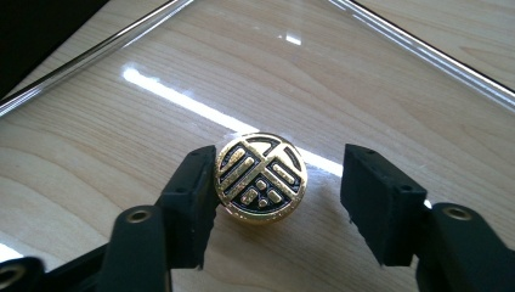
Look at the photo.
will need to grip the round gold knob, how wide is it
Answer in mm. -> 29 mm
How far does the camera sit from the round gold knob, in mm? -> 83 mm
